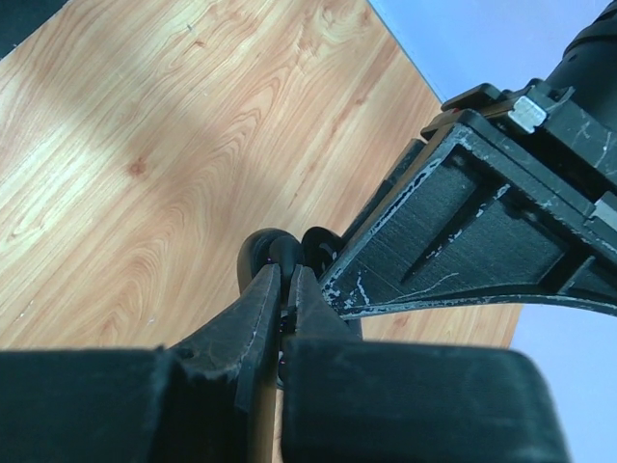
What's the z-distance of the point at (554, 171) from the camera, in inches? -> 5.1 inches
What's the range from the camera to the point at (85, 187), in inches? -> 12.3 inches
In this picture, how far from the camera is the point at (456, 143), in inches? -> 4.9 inches
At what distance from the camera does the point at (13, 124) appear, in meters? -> 0.285 meters
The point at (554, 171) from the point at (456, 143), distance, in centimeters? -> 3.4 centimeters
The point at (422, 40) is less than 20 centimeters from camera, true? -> No
